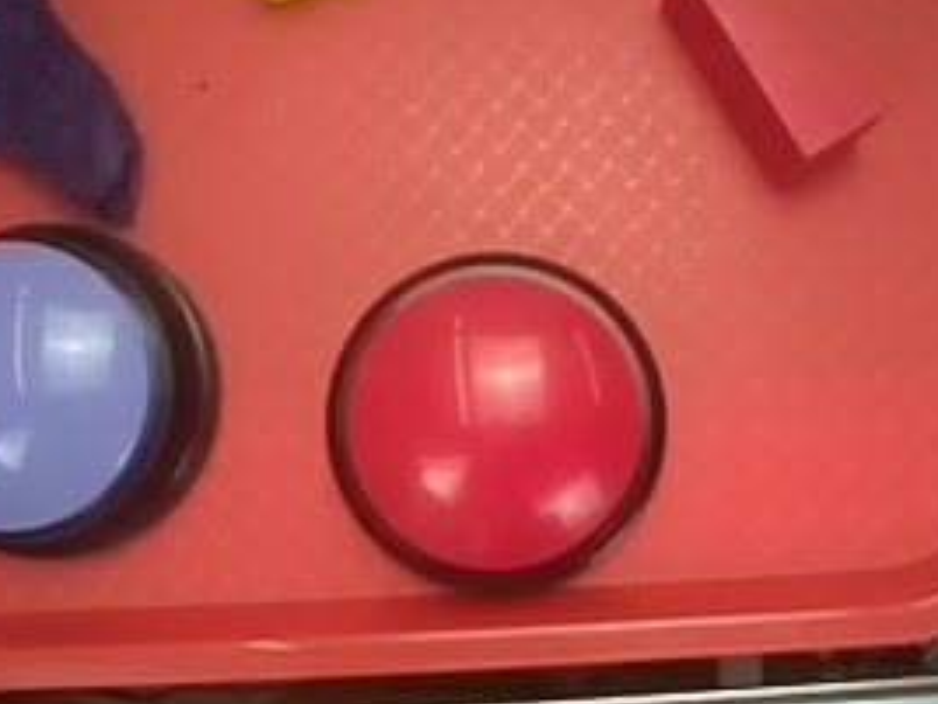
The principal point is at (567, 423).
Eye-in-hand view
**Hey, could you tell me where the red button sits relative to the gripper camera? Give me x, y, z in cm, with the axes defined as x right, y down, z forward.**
-1.7, -0.3, 27.9

